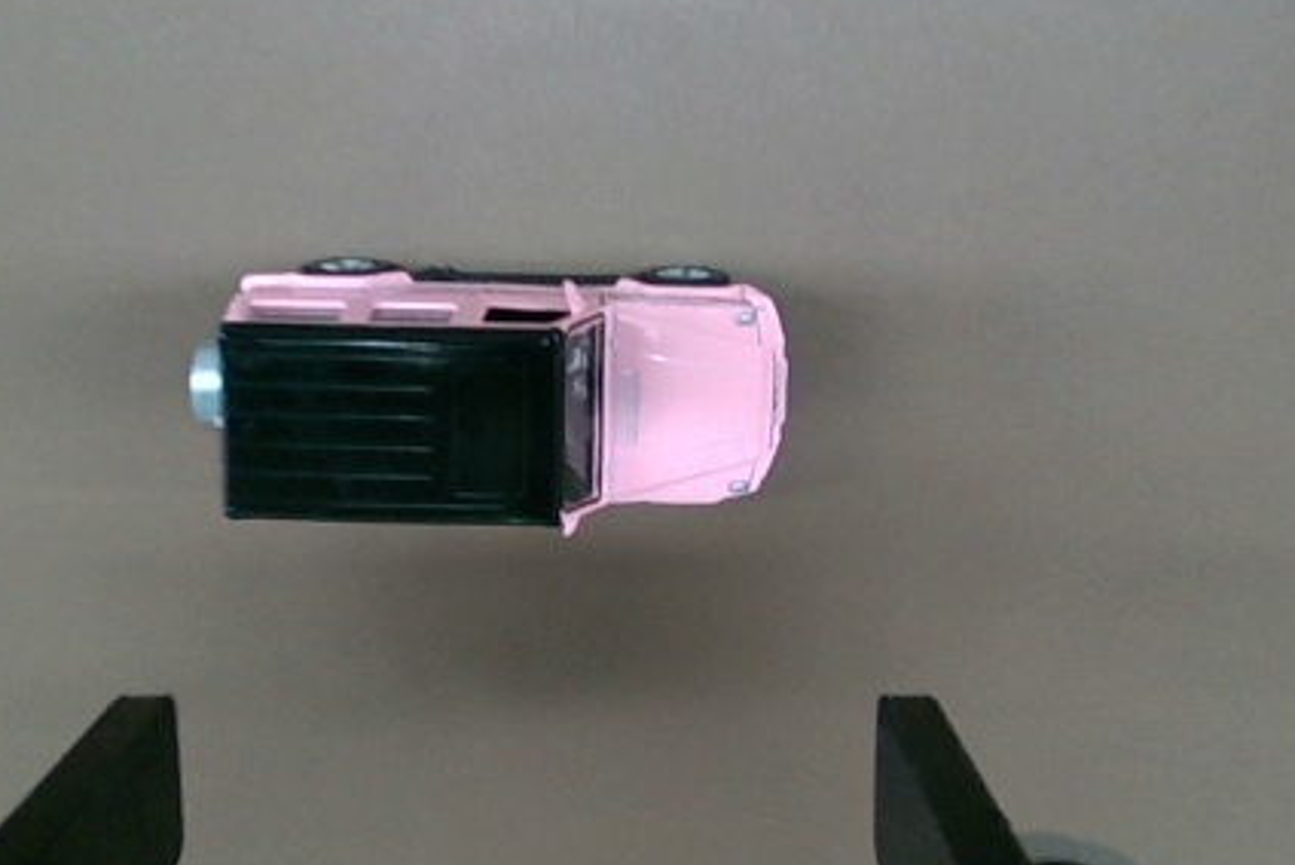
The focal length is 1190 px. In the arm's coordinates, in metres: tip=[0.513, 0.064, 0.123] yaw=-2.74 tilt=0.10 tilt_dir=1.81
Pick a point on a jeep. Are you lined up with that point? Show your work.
Jeep: pixel (508, 401)
Going straight down, the gripper lands at: (562, 493)
Gap right in the image ≈ -0.011 m
Gap up in the image ≈ 0.021 m
Image right, in the arm's axes = (cos(yaw), sin(yaw)) = (cos(-2.74), sin(-2.74)) = (-0.920, -0.391)
Image up, in the arm's axes = (-sin(yaw), cos(yaw)) = (0.391, -0.920)
Move = gap right × image right + gap up × image up = -0.011 × (-0.920, -0.391) + 0.021 × (0.391, -0.920) = (0.018, -0.015) m
Goal = tip + move = (0.513, 0.064) + (0.018, -0.015) = (0.531, 0.049) m
Distance to move = √(0.018² + (-0.015)²) = 0.023 m
Lined up (within 0.02 m)? 0.023 ≥ 0.02, so no
